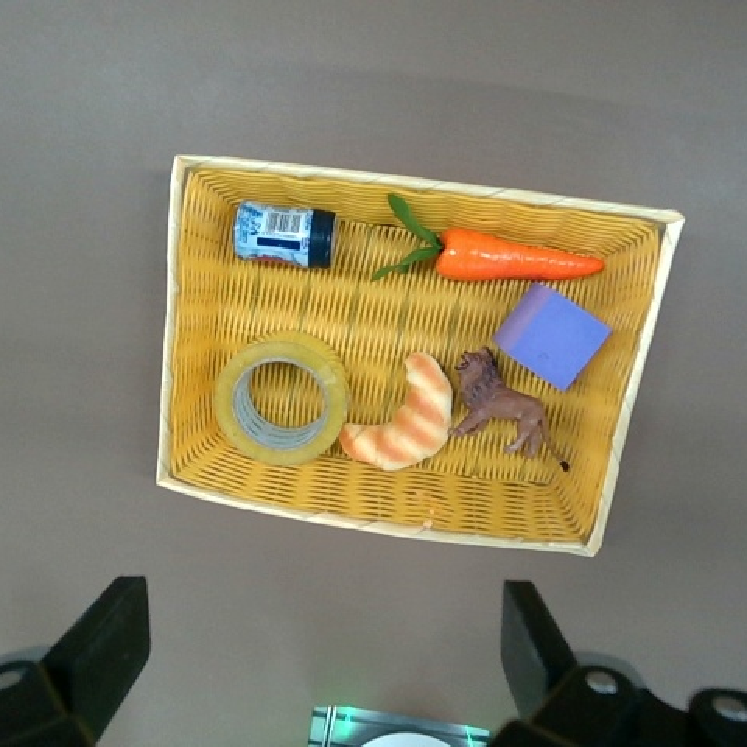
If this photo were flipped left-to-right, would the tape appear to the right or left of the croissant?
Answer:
Right
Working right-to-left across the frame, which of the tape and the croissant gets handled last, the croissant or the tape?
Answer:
The tape
